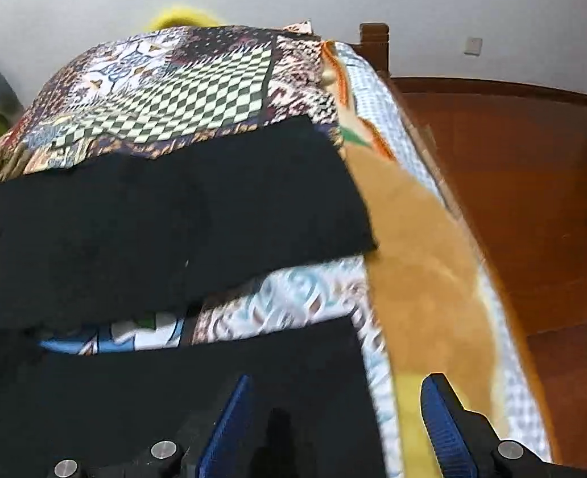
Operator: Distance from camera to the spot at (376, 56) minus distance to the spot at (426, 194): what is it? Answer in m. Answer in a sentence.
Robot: The spot at (376, 56) is more remote from the camera than the spot at (426, 194) by 0.529m.
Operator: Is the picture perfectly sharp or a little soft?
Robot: A little soft
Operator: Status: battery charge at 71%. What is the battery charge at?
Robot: The battery charge is at 71%.
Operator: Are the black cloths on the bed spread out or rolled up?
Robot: Spread out
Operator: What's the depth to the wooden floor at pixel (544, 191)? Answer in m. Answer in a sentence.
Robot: The estimated depth of the wooden floor at pixel (544, 191) from the camera is 0.961m.
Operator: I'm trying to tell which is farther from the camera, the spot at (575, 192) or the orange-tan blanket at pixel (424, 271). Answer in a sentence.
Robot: Of the spot at (575, 192) and the orange-tan blanket at pixel (424, 271), the camera is farther from the spot at (575, 192).
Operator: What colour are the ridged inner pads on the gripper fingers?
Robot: Blue
